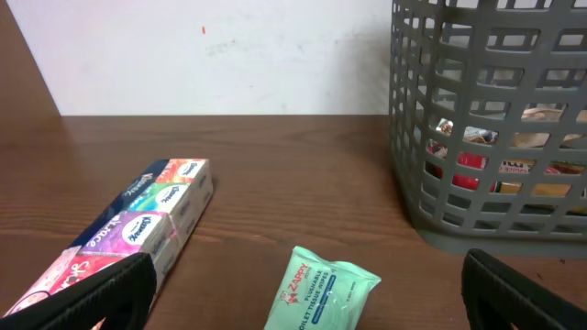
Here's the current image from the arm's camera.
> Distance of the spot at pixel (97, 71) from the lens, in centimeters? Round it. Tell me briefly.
I'd estimate 60 cm.
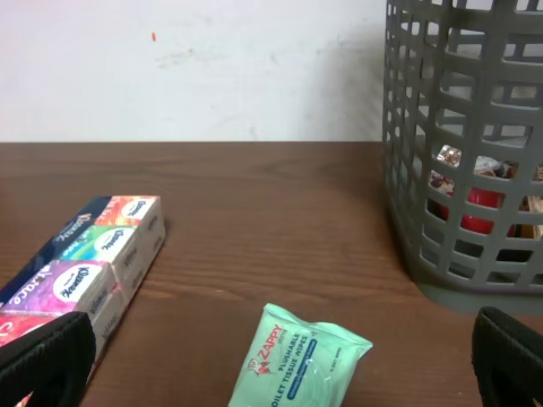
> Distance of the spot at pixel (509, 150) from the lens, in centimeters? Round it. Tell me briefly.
I'd estimate 21 cm.
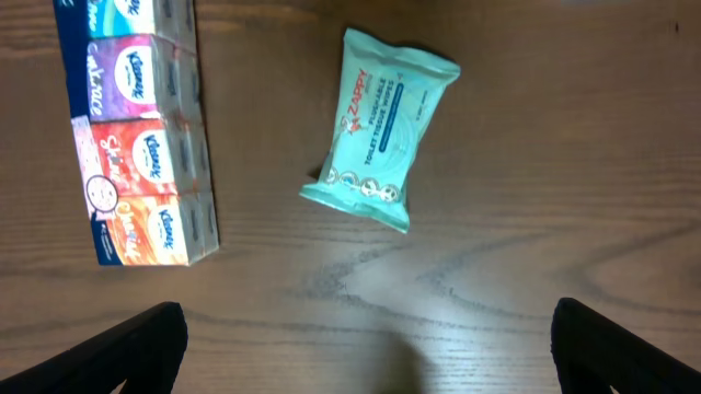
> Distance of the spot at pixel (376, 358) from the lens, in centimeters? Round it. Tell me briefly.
I'd estimate 31 cm.
